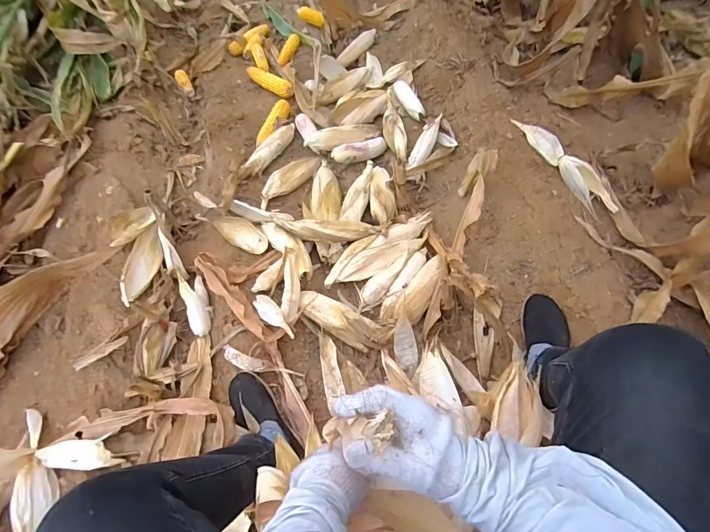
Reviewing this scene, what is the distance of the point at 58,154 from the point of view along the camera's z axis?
1.344 meters

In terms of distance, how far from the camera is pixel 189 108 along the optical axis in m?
1.491

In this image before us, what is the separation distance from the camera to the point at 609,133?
47.55 inches

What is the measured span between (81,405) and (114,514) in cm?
63.1

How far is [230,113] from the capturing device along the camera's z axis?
139.8 cm

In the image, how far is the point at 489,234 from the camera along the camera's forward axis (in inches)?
41.58

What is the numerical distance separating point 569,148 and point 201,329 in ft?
3.731

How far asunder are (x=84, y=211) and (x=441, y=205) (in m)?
1.082

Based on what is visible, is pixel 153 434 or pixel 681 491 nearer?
pixel 681 491

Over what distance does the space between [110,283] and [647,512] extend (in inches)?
46.12

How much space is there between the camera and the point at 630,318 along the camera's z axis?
828 millimetres

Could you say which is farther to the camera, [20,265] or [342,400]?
[20,265]

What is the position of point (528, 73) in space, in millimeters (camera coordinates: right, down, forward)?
(567, -632, 1312)

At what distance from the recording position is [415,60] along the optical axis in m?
1.421

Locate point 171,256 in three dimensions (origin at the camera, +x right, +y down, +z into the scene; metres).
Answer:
(-0.507, -0.027, 1.107)

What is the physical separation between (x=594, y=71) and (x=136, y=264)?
5.074ft

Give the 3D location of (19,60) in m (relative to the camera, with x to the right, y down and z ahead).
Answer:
(-1.284, -0.784, 1.532)

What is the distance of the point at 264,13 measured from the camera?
5.733 feet

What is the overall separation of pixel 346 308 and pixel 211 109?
96.1 cm

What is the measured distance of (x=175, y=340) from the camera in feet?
3.380

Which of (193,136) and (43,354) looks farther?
(193,136)

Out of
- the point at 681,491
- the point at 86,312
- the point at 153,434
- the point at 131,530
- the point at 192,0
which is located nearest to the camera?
the point at 681,491

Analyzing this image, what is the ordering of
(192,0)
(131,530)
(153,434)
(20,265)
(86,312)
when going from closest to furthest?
1. (131,530)
2. (153,434)
3. (86,312)
4. (20,265)
5. (192,0)
